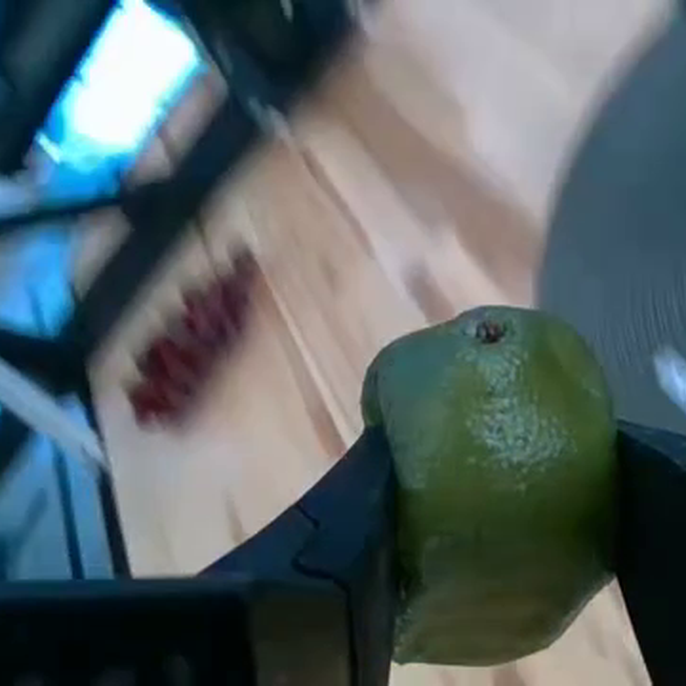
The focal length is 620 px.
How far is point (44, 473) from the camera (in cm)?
59.7
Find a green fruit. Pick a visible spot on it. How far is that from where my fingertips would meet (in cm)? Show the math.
Where the fingertips would meet: pixel (497, 451), depth ~ 10.9 cm
Green fruit: pixel (486, 397), depth ~ 9.0 cm
Forward = object depth - fingertip depth = 9.0 - 10.9 = -1.9 cm
Right of the fingertips ~ -0.3 cm
Down from the fingertips ~ -1.1 cm
Straight-line distance = sqrt(forward**2 + right**2 + down**2) = sqrt((-1.9)**2 + (-0.3)**2 + (-1.1)**2) = 2.2 cm
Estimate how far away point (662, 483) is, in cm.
8.1
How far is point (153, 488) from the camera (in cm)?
48.2
